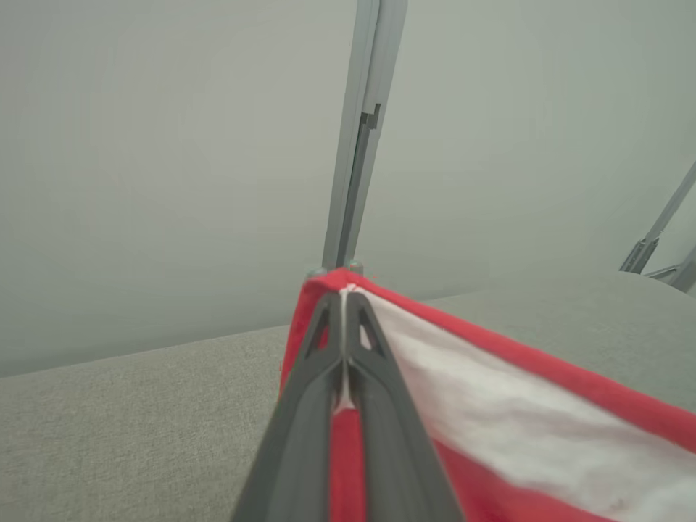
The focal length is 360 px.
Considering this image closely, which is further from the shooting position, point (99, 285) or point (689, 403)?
point (99, 285)

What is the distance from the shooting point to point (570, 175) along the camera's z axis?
78.0cm

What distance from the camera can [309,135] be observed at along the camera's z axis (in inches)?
19.21

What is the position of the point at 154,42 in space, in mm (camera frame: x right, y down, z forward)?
(-196, -222, 362)

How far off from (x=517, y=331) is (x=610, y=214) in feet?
2.515

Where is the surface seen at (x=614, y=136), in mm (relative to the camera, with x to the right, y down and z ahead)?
(576, -269, 755)

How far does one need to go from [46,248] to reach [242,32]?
1.096 feet

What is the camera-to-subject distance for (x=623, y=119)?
2.399ft

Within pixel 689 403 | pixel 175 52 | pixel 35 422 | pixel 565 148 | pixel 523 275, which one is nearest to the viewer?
pixel 35 422

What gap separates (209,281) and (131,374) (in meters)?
0.302

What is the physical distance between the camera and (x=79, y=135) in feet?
1.218

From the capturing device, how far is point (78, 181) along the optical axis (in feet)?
1.284

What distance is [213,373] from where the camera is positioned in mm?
248

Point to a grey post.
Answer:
[357, 146]

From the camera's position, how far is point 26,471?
0.169 metres

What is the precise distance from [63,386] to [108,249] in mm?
268

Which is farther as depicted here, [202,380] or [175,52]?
[175,52]

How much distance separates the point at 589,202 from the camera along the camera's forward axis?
2.788ft
